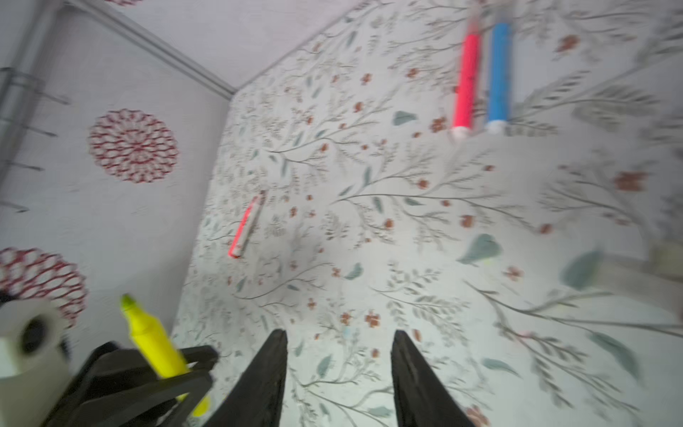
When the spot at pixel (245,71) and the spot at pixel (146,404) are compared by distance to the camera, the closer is the spot at pixel (146,404).
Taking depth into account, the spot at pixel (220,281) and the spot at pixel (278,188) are 23 centimetres apart.
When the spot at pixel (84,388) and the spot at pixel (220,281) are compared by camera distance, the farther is the spot at pixel (220,281).
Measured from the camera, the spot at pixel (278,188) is 42 centimetres away.
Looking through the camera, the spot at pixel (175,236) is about 66 centimetres away.
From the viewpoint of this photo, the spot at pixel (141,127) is 60 centimetres away.
